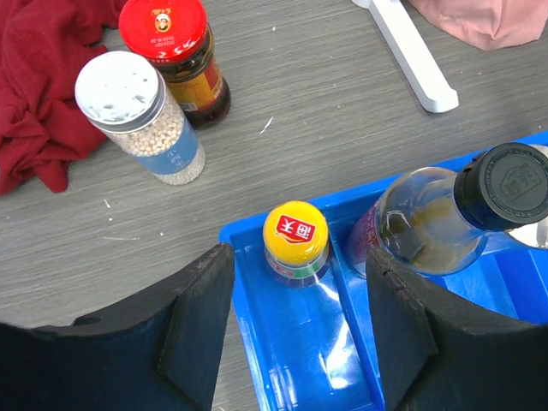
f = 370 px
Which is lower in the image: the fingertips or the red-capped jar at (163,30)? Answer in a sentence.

The fingertips are lower in the image.

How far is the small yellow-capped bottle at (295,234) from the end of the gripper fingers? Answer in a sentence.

The distance from the fingertips to the small yellow-capped bottle at (295,234) is 38 millimetres.

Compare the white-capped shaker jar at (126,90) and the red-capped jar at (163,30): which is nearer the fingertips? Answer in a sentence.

Comparing distances from the fingertips to the white-capped shaker jar at (126,90) and to the red-capped jar at (163,30), the shorter one belongs to the white-capped shaker jar.

